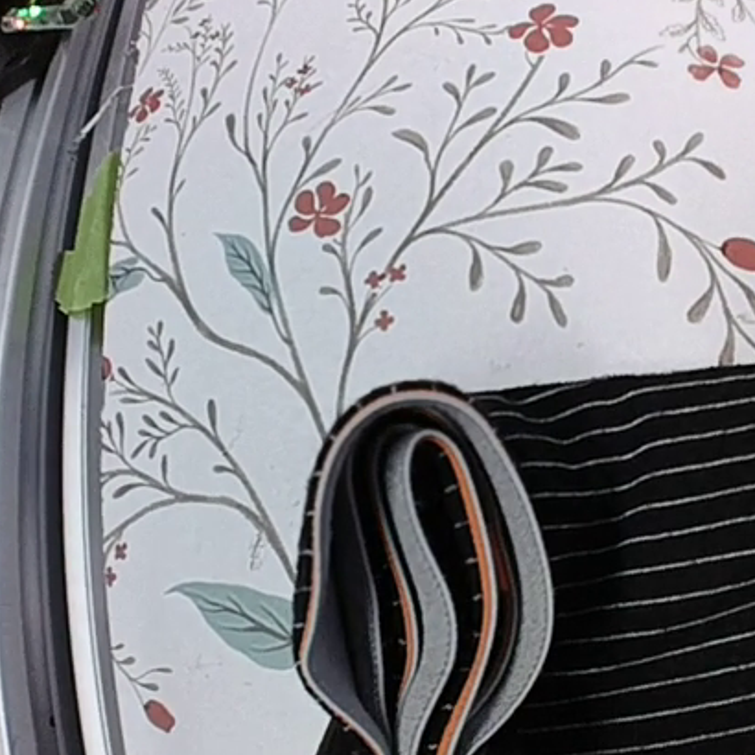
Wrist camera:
Cropping away the upper part of the picture bit by bit, which of the underwear located at column 691, row 603 or the green tape strip located at column 81, row 293 is the last to remain?
The underwear
Would shifting the green tape strip located at column 81, row 293 a little to the left in the picture bring it closer to the underwear located at column 691, row 603 there?
No
Would shifting the gripper slightly rightward, as seen by the camera, bring it nearer to the underwear located at column 691, row 603?
Yes
If a left-to-right scan line sweeps across the photo, does it pass the gripper before or after the green tape strip located at column 81, row 293?
After
